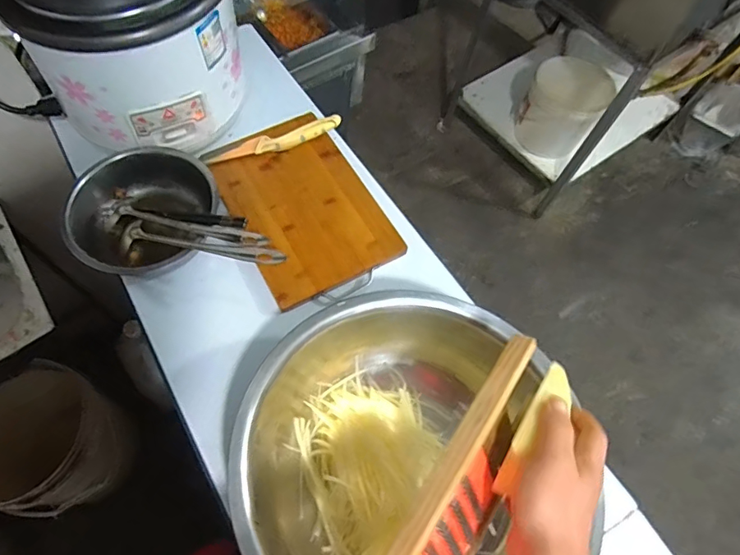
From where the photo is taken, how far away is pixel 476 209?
5.853 ft

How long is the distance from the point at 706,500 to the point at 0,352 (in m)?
1.782

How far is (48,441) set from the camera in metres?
1.161

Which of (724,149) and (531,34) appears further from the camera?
(531,34)

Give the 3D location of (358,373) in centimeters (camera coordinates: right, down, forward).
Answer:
(-1.5, 11.8, 59.9)

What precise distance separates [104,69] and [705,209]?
203.4 centimetres

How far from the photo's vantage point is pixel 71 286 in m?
1.145

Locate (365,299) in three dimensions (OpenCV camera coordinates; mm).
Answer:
(-6, 25, 556)

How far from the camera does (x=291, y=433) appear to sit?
559 millimetres

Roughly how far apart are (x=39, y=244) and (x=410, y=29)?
6.100ft

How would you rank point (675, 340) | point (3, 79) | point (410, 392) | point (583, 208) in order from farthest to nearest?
point (583, 208), point (675, 340), point (3, 79), point (410, 392)

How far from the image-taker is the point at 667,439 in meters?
1.507

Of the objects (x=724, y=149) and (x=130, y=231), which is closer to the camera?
(x=130, y=231)

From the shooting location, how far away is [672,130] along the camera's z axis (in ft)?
6.461

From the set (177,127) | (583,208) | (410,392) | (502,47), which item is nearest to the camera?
(410,392)

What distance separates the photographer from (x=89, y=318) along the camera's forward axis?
121.4 cm

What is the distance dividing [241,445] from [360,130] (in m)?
1.580

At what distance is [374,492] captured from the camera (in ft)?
1.668

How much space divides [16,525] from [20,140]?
3.109 ft

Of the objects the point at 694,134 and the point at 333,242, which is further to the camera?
the point at 694,134

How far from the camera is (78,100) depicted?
0.630m

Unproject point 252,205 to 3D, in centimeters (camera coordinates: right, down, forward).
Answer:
(-17.6, -10.7, 71.4)

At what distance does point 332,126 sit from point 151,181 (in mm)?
294
